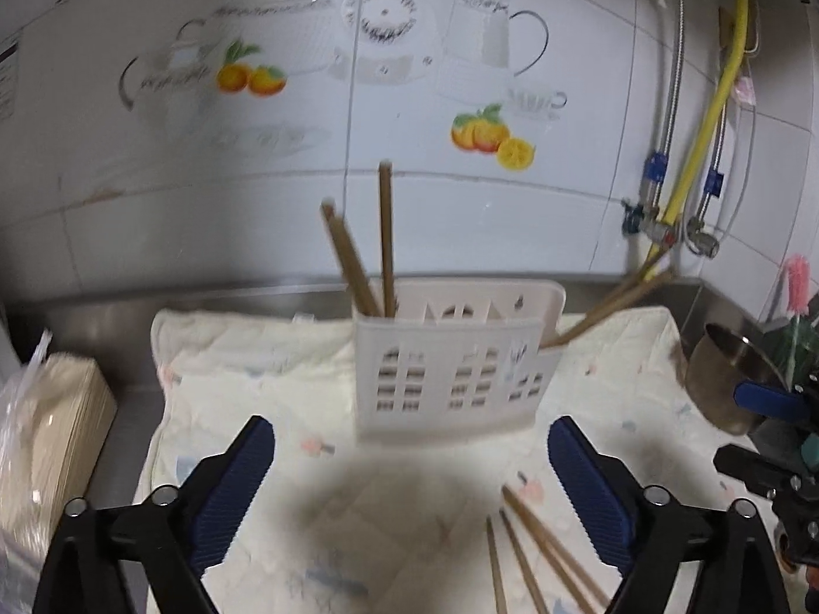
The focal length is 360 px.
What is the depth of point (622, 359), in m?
0.469
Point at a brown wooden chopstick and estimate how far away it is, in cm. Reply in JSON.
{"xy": [350, 265], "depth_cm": 20.8}
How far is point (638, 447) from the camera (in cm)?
33.4
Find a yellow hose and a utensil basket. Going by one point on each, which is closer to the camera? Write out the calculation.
Yellow hose: at (675, 208), depth ≈ 40.7 cm
Utensil basket: at (457, 358), depth ≈ 27.7 cm
Comparison: 27.7 < 40.7
Closer: utensil basket
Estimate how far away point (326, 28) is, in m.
0.234
